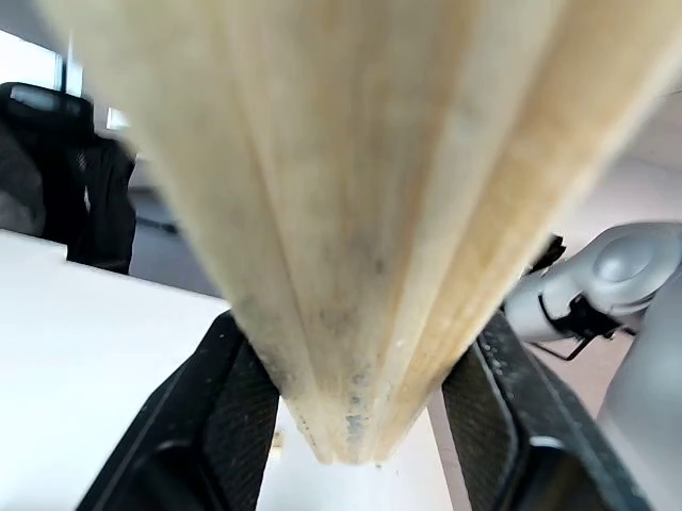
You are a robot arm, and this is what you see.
The image puts the point at column 339, row 411 at a depth of 79 mm.
The image puts the point at column 498, row 102 at a depth of 37 mm.
The image puts the point at column 467, row 348 at a depth of 64 mm.
